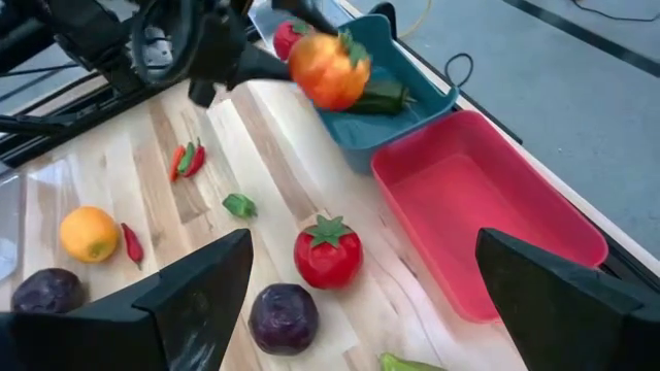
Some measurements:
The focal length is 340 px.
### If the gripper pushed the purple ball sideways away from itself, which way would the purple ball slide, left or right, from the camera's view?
Left.

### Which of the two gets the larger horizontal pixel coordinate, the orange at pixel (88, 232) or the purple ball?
The purple ball.

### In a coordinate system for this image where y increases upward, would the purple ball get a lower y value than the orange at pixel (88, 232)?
Yes.

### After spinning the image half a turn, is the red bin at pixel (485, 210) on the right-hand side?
No.

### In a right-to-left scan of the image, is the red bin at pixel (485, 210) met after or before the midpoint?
Before.

